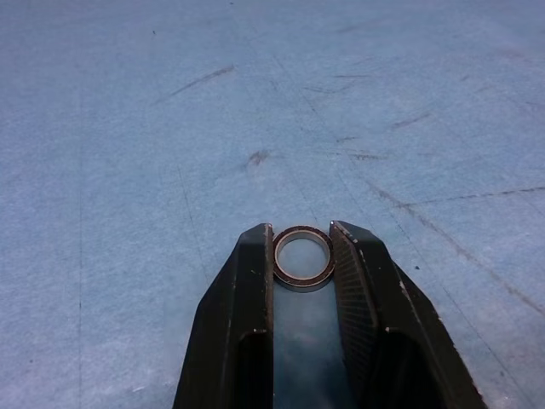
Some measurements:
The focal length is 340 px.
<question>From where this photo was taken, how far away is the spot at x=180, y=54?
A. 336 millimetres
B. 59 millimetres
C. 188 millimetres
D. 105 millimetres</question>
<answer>C. 188 millimetres</answer>
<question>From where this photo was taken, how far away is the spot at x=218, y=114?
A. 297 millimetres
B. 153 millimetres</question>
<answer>B. 153 millimetres</answer>
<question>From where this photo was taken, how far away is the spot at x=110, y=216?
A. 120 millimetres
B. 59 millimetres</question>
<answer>A. 120 millimetres</answer>
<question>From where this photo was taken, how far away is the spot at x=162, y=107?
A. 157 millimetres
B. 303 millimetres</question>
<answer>A. 157 millimetres</answer>
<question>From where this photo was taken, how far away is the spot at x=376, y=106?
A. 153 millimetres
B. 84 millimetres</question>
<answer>A. 153 millimetres</answer>
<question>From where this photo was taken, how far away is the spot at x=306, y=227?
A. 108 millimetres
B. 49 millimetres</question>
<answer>A. 108 millimetres</answer>
